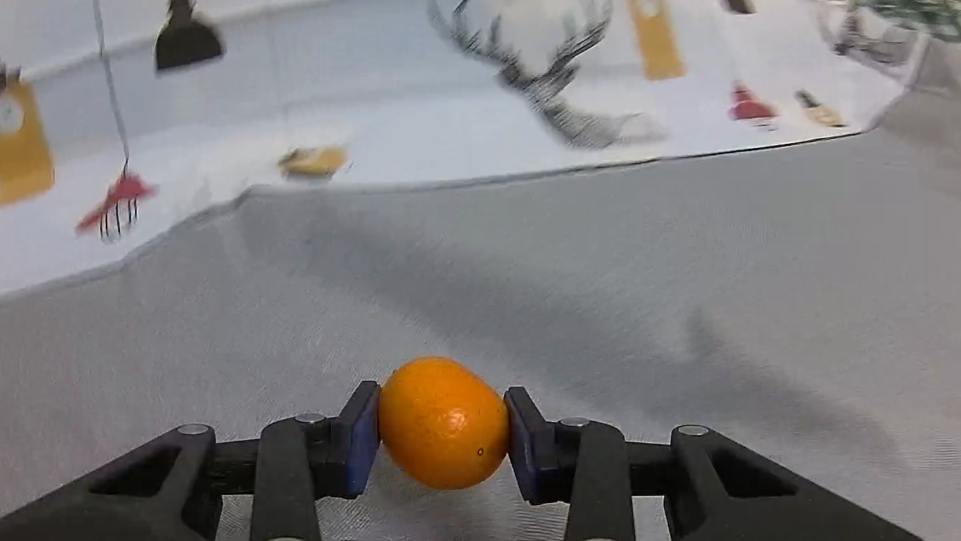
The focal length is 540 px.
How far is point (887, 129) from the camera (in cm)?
50.5
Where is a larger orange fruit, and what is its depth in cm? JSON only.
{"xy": [442, 425], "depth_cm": 11.4}
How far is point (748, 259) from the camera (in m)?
0.276
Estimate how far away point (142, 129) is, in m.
0.362
